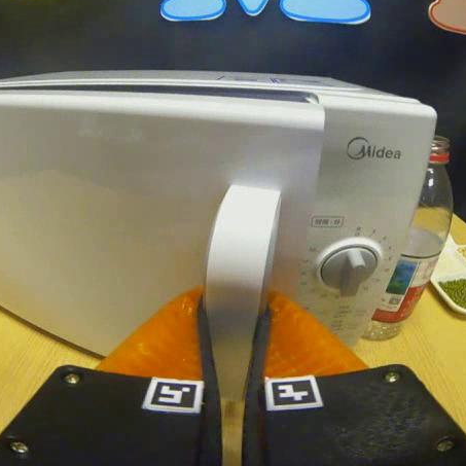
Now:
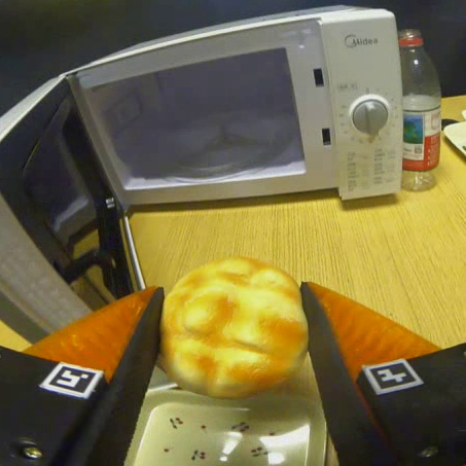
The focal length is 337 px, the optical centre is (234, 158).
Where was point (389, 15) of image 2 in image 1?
[426, 114]
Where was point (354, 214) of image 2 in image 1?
hidden
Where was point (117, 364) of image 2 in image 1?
on the gripper
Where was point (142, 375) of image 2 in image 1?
on the gripper
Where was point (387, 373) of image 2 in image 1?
on the gripper
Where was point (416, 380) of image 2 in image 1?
on the gripper
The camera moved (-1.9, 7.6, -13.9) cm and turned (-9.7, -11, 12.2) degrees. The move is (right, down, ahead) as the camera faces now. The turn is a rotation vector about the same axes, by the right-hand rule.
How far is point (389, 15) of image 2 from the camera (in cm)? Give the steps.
Match in image 1: (426, 114)
Lens distortion: too large to triangulate
Depth by eye ≈ 26.9 cm
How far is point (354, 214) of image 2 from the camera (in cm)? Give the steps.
Match in image 1: hidden, so can't triangulate
Depth by eye ≈ 37.4 cm
